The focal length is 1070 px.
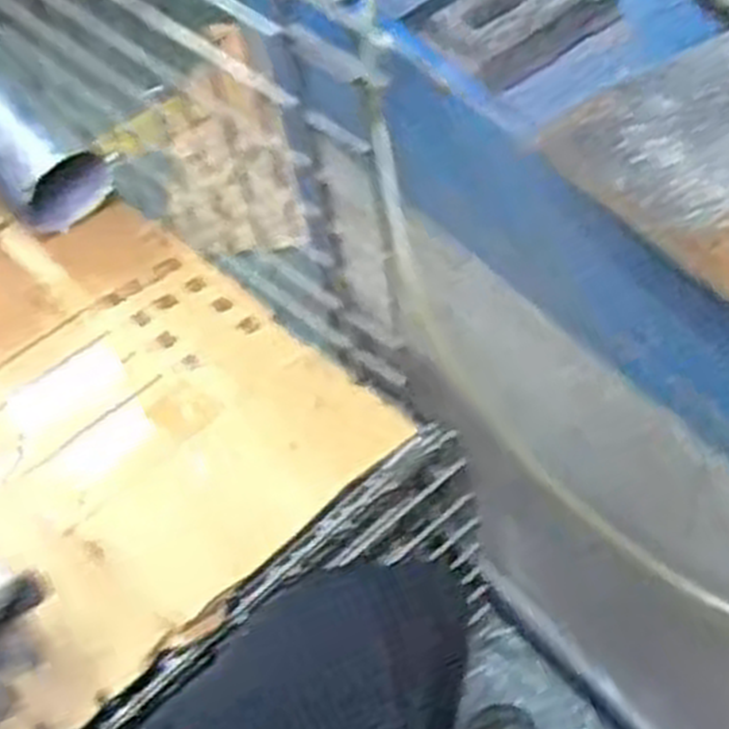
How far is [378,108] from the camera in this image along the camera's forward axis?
1.966ft

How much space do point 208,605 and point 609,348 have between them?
33.6 centimetres

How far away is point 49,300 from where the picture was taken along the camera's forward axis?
0.938 m

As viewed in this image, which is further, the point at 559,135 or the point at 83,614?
the point at 83,614

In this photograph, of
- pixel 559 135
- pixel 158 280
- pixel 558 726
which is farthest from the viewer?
pixel 558 726

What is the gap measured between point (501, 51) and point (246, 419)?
0.340m

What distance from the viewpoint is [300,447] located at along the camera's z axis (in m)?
0.840

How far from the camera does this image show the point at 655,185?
1.672ft

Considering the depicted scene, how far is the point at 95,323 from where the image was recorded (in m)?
0.918

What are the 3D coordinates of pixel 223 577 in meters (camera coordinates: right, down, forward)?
(-0.100, 0.152, 0.770)

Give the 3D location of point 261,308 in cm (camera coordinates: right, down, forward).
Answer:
(-8.7, -4.8, 92.5)

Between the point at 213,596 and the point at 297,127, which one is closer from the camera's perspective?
the point at 297,127

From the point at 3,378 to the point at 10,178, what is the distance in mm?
179

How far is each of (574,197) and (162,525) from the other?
1.406 feet

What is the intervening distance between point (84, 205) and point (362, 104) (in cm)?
45.6

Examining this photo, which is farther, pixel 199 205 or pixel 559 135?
pixel 199 205

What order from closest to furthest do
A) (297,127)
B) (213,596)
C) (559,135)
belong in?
(559,135) → (297,127) → (213,596)

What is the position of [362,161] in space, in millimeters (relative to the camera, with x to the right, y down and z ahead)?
(0, -123, 652)

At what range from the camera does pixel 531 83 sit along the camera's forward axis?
77.6cm

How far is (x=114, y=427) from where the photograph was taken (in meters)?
0.859

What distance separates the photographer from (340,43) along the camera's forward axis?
1.900 ft

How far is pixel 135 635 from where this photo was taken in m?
0.746
